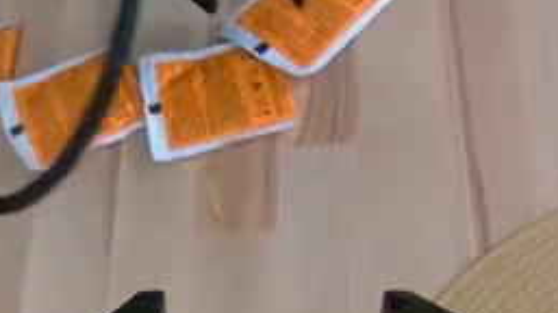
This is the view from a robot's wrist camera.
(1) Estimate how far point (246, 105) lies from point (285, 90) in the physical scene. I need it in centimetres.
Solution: I get 2.3 centimetres.
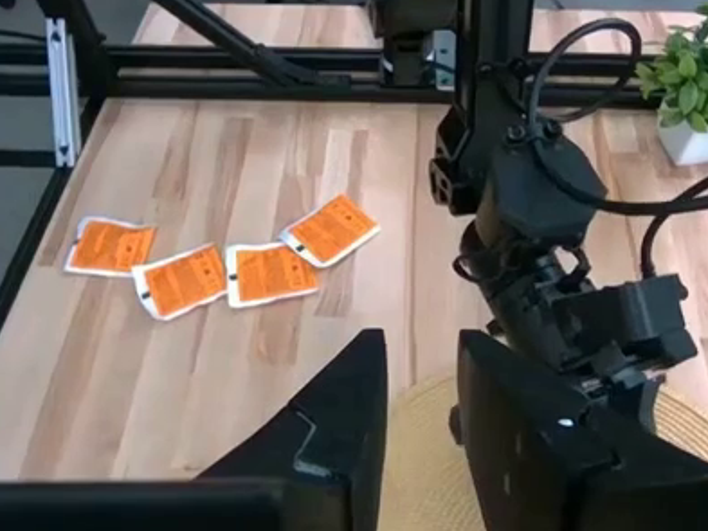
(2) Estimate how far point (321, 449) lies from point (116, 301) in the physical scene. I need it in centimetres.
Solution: I get 53.6 centimetres.
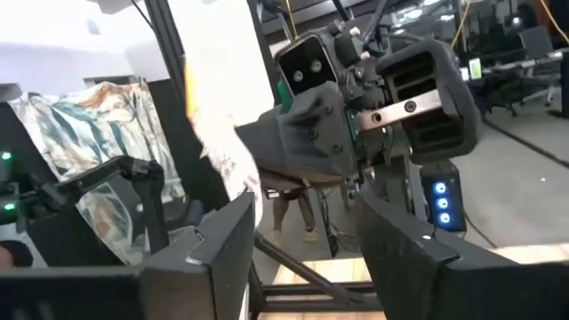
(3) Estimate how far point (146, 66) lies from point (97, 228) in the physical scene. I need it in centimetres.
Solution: I get 216.5 centimetres.
